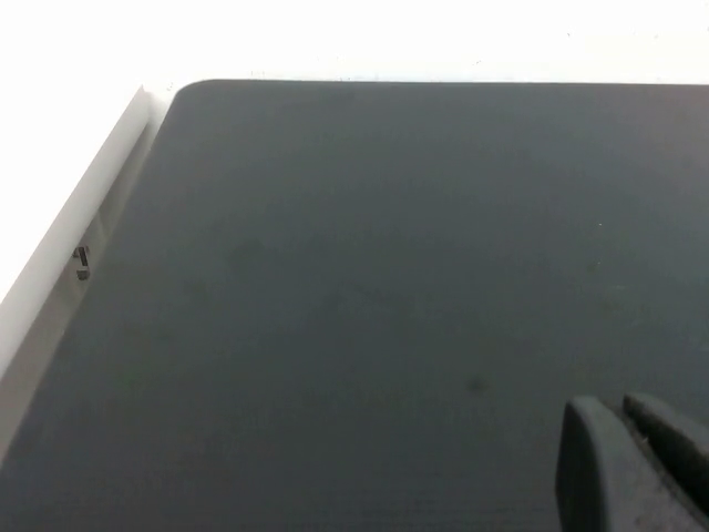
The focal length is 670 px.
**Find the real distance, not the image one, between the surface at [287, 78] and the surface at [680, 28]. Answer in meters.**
0.338

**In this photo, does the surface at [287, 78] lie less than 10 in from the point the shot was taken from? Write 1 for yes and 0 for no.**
0

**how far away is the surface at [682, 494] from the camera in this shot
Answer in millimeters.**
82

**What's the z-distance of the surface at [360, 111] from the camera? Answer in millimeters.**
535

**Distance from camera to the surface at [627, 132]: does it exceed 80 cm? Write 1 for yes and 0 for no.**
0

